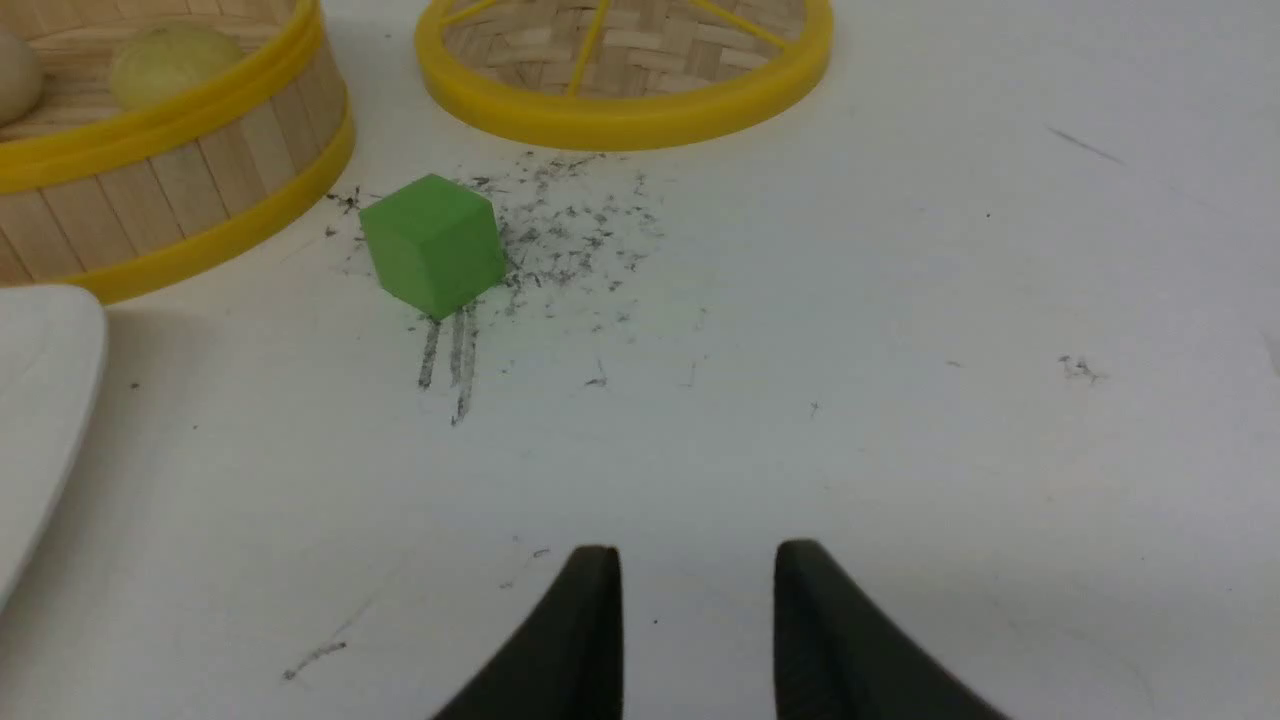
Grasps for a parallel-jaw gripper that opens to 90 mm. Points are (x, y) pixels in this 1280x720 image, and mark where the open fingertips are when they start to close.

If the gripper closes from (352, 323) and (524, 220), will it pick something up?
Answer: Yes

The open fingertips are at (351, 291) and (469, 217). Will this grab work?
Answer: Yes

